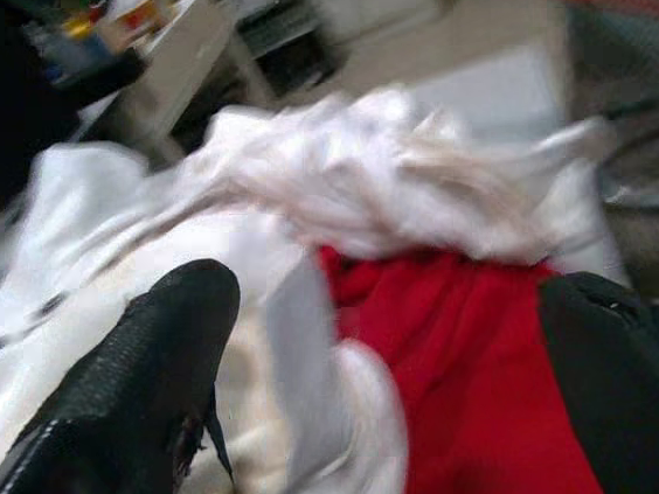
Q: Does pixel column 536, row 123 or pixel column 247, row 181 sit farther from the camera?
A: Pixel column 536, row 123.
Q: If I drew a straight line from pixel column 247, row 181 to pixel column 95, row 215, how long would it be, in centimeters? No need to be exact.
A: ~9 cm.
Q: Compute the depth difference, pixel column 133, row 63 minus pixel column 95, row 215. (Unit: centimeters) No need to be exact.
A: ~66 cm.
